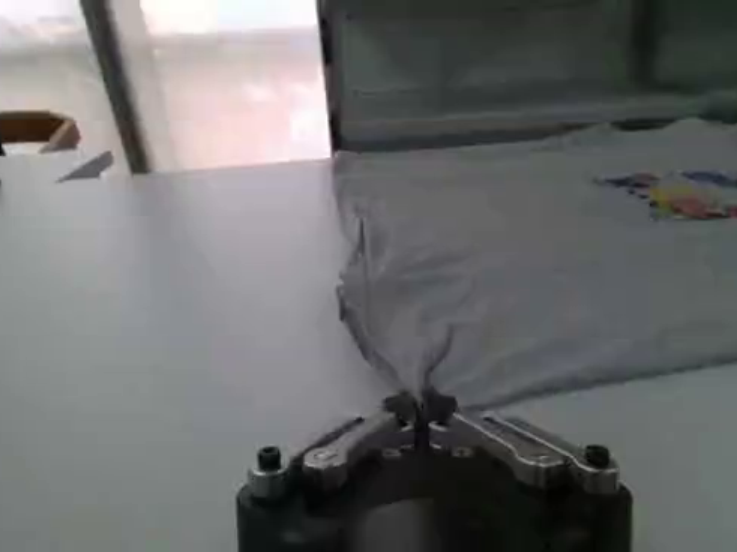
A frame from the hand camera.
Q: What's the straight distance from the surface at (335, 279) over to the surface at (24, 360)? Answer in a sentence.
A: The actual distance between the surface at (335, 279) and the surface at (24, 360) is close to 191mm.
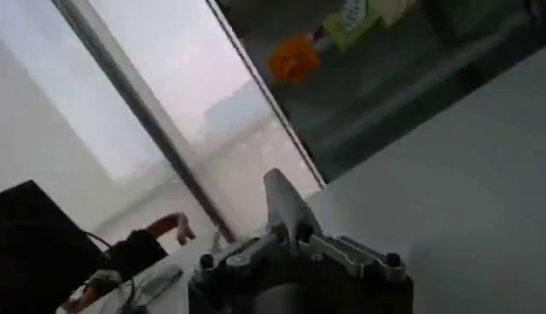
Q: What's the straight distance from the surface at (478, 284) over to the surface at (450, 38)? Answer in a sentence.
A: The actual distance between the surface at (478, 284) and the surface at (450, 38) is close to 1533mm.
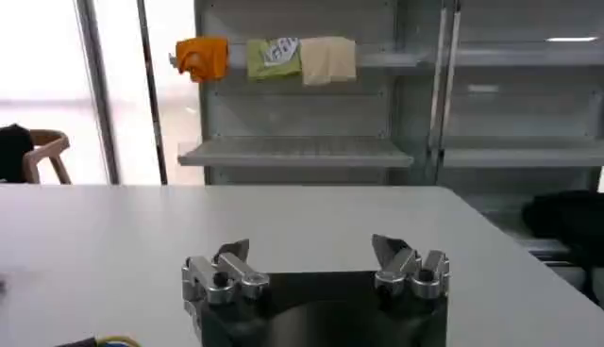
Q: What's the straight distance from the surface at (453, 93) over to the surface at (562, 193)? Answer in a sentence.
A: The actual distance between the surface at (453, 93) and the surface at (562, 193) is close to 642mm.
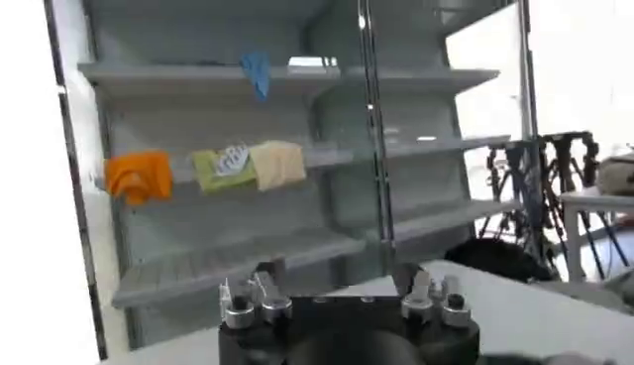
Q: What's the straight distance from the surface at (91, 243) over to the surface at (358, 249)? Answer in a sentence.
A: The actual distance between the surface at (91, 243) and the surface at (358, 249) is close to 907mm.
